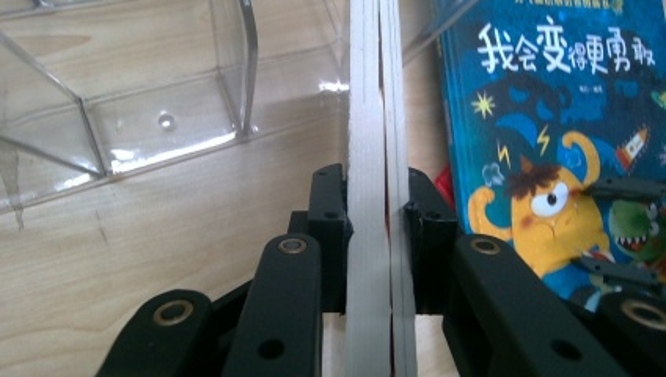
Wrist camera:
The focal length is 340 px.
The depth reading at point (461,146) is 22.2 centimeters.
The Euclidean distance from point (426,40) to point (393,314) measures 22.2 centimeters.
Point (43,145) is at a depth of 18.5 centimeters.
